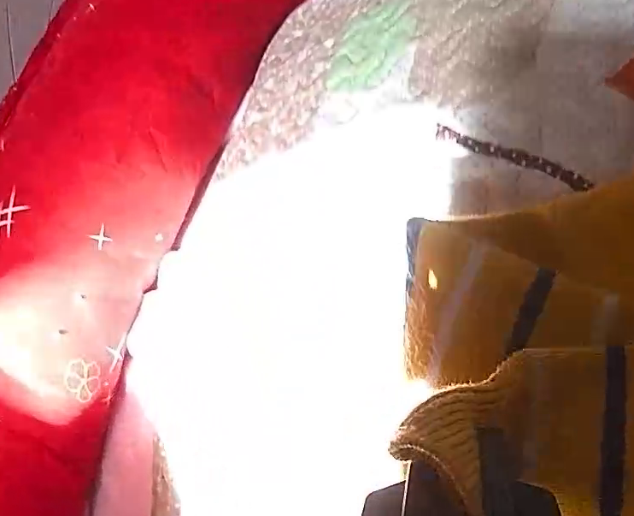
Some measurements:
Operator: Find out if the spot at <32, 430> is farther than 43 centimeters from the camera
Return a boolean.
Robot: false
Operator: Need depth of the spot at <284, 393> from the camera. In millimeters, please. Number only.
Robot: 239
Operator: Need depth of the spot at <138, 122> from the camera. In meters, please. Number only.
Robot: 0.353
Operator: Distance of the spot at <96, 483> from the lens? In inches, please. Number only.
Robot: 14.5
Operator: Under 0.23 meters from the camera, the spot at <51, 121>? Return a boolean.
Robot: false
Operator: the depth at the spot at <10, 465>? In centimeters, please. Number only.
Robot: 31.1
